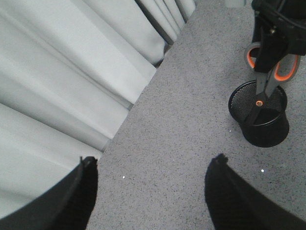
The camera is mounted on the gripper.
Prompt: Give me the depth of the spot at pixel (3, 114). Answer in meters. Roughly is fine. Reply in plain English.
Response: The distance from the camera to the spot at pixel (3, 114) is 0.43 m.

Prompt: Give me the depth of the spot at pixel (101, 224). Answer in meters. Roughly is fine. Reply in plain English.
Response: The distance from the camera to the spot at pixel (101, 224) is 0.54 m.

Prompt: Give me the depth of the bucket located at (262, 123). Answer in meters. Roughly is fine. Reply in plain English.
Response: The distance from the camera to the bucket located at (262, 123) is 0.38 m.

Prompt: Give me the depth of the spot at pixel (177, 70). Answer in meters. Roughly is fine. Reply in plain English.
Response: The distance from the camera to the spot at pixel (177, 70) is 0.66 m.

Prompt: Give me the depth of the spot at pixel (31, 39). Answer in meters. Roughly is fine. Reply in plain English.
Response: The distance from the camera to the spot at pixel (31, 39) is 0.45 m.

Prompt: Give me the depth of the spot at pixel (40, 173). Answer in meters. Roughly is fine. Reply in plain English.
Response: The distance from the camera to the spot at pixel (40, 173) is 0.52 m.

